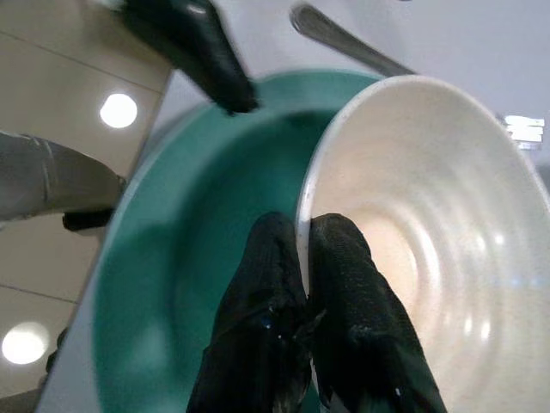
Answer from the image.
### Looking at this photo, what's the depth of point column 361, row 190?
It's roughly 15.5 centimeters from the lens.

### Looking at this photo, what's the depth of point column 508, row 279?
It's roughly 16.0 centimeters from the lens.

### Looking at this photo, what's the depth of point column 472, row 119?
It's roughly 14.0 centimeters from the lens.

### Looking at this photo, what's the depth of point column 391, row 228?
It's roughly 16.6 centimeters from the lens.

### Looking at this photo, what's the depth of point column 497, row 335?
It's roughly 15.6 centimeters from the lens.

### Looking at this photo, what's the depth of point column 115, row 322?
It's roughly 11.9 centimeters from the lens.

